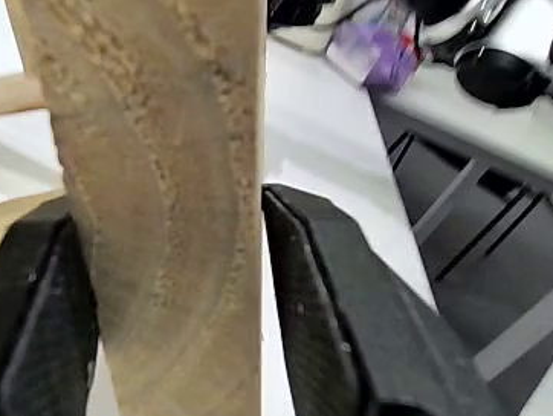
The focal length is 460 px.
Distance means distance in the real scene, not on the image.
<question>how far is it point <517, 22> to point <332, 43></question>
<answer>Approx. 36.6 cm.</answer>
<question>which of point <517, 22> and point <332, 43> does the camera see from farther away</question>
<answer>Point <332, 43>.</answer>
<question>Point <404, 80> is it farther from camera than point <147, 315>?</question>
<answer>Yes.</answer>
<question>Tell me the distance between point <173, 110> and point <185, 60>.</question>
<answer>Approx. 0.7 cm.</answer>
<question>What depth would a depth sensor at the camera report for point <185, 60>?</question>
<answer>Approx. 6.1 cm.</answer>
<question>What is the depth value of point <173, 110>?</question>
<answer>Approx. 6.4 cm.</answer>
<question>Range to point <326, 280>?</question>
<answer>Approx. 6.4 cm.</answer>
